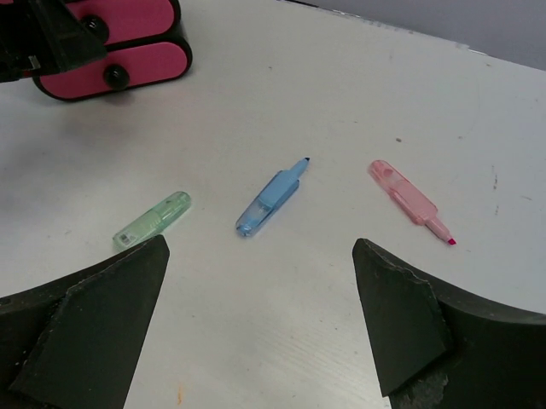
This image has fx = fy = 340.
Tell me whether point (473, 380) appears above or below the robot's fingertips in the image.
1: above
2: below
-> 2
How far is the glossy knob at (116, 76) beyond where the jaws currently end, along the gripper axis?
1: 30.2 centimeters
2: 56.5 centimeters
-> 1
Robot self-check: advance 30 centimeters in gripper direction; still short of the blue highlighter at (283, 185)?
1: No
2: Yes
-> 1
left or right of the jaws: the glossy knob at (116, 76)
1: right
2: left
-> 2
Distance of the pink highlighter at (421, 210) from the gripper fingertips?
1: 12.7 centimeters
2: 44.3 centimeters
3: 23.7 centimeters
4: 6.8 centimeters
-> 3
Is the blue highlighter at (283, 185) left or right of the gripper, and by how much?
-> 1.6 centimeters to the right
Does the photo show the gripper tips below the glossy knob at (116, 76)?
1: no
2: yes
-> 2
